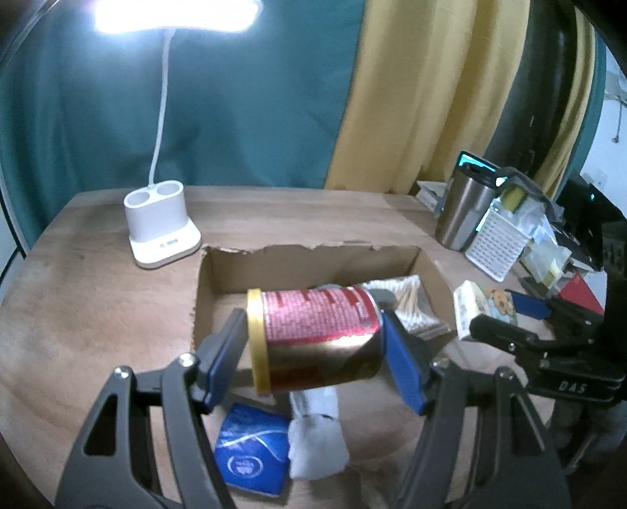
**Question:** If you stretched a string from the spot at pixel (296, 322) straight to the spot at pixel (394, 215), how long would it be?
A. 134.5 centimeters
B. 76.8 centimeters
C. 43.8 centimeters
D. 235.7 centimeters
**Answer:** C.

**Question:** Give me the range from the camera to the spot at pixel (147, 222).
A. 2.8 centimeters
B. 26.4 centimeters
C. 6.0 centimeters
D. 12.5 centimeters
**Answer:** B.

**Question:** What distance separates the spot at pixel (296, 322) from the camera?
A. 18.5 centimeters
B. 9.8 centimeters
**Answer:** B.

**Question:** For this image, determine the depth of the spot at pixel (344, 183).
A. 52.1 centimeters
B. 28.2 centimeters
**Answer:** A.

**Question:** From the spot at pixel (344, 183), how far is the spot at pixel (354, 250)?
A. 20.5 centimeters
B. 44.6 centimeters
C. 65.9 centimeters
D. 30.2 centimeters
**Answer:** D.

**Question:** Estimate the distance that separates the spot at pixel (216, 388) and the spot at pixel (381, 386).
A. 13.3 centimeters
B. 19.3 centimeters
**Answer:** B.

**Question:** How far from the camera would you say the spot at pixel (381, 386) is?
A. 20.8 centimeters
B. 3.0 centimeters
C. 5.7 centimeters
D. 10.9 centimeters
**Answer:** A.

